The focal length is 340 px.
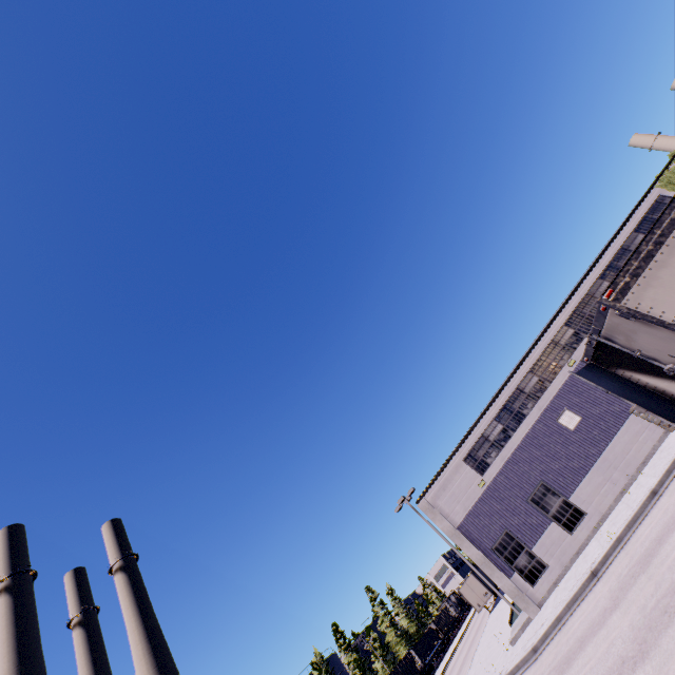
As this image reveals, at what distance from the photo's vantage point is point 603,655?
30.4 feet

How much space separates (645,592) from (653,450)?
38.7 feet

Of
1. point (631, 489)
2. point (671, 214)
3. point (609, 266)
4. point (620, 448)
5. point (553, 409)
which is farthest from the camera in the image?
point (609, 266)

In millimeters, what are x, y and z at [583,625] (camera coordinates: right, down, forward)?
(8705, 10196, 11930)

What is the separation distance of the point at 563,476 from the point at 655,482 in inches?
213

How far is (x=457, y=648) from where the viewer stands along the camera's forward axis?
48750mm

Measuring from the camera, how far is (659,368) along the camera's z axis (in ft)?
19.2

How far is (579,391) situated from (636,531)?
867cm

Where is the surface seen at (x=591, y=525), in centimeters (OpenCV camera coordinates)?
(1356, 1007, 1805)

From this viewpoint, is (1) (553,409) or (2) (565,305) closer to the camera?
(1) (553,409)

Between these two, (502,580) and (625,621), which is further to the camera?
(502,580)

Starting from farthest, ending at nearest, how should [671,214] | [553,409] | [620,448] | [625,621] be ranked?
[553,409], [620,448], [625,621], [671,214]

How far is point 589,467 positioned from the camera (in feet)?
62.2

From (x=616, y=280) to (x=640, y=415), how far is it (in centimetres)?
2023

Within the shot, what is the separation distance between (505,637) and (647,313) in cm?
2661

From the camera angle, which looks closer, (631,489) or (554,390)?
(631,489)

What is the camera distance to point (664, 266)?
4109 millimetres

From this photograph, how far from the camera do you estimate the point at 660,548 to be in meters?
10.5

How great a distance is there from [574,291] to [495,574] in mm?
18180

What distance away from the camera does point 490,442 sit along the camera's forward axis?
21859 millimetres

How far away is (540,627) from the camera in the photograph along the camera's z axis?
15422mm

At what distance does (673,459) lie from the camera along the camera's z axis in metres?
14.3

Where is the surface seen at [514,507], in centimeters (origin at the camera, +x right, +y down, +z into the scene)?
(1042, 1005, 1991)
